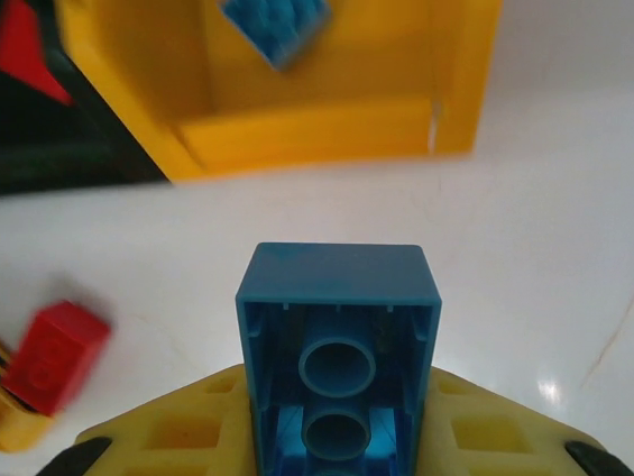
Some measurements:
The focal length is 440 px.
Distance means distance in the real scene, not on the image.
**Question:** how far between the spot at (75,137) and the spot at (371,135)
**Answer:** around 0.116 meters

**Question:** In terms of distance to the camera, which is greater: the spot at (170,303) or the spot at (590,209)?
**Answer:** the spot at (170,303)

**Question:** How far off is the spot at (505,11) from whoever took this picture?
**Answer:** around 0.176 meters

